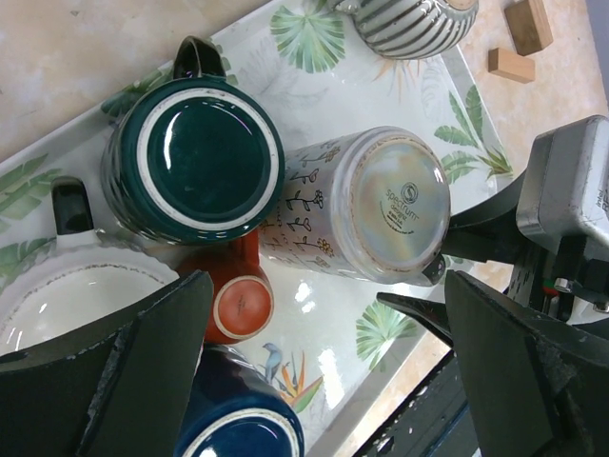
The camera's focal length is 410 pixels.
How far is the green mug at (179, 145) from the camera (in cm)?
18.9
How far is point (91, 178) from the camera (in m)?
0.247
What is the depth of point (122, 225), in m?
0.251
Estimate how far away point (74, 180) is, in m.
0.189
